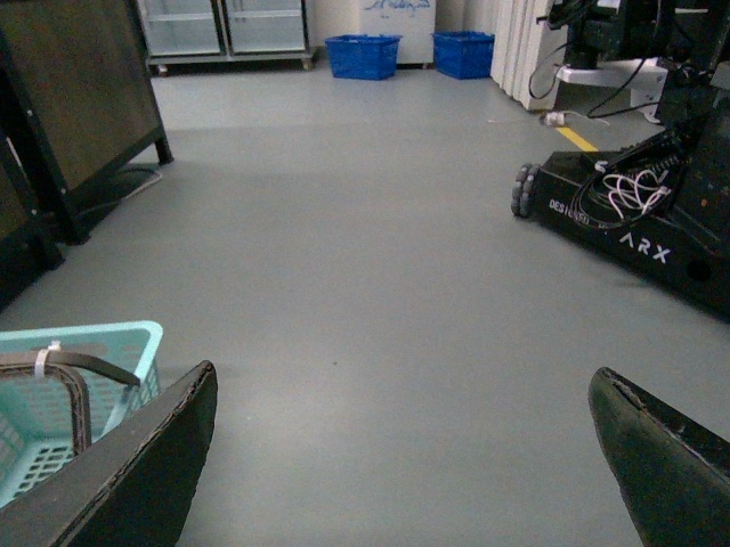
Q: Please tell me the depth of pixel (648, 402) as seen from the camera.
A: 8.4 cm
Q: Please tell me the depth of pixel (126, 442) as seen from the camera.
A: 7.1 cm
Q: Please tell me the depth of pixel (177, 413) as seen from the camera.
A: 8.0 cm
Q: Please tell me the depth of pixel (310, 408) as seen from the camera.
A: 76.1 cm
Q: Please tell me the depth of pixel (610, 422) as seen from the camera.
A: 9.1 cm
